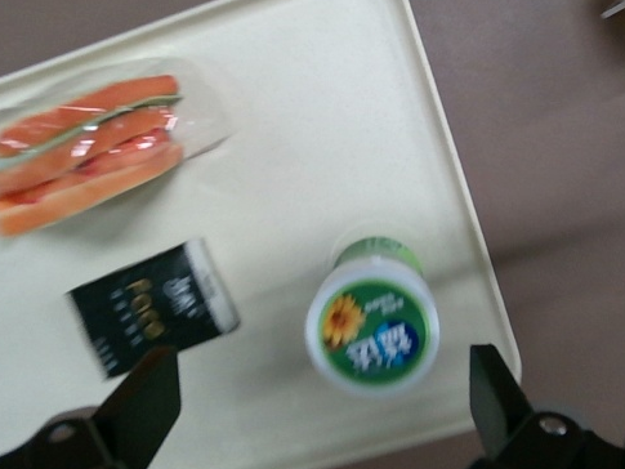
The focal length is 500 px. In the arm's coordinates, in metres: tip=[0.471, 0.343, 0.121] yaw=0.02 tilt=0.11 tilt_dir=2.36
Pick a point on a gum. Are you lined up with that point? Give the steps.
Gum: at (371, 327)
Where the gripper would land: (344, 310)
Error right in the image ≈ 0.011 m
Error up in the image ≈ -0.007 m
Image right, in the arm's axes = (cos(yaw), sin(yaw)) = (cos(0.02), sin(0.02)) = (1.000, 0.020)
Image up, in the arm's axes = (-sin(yaw), cos(yaw)) = (-0.020, 1.000)
Move = error right * image right + error up * image up = 0.011 * (1.000, 0.020) + (-0.007) * (-0.020, 1.000) = (0.011, -0.007) m
Goal = tip + move = (0.471, 0.343) + (0.011, -0.007) = (0.482, 0.336) m
Distance to move = sqrt(0.011^2 + (-0.007)^2) = 0.013 m
Lined up (within 0.02 m)? 0.013 < 0.02, so yes
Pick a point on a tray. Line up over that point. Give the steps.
Tray: at (303, 102)
Where the gripper would land: (344, 310)
Error right in the image ≈ -0.031 m
Error up in the image ≈ 0.092 m
Image right, in the arm's axes = (cos(yaw), sin(yaw)) = (cos(0.02), sin(0.02)) = (1.000, 0.020)
Image up, in the arm's axes = (-sin(yaw), cos(yaw)) = (-0.020, 1.000)
Move = error right * image right + error up * image up = -0.031 * (1.000, 0.020) + 0.092 * (-0.020, 1.000) = (-0.033, 0.091) m
Goal = tip + move = (0.471, 0.343) + (-0.033, 0.091) = (0.438, 0.434) m
Distance to move = sqrt((-0.033)^2 + 0.091^2) = 0.097 m
Lined up already (within 0.02 m)? 0.097 >= 0.02, so no
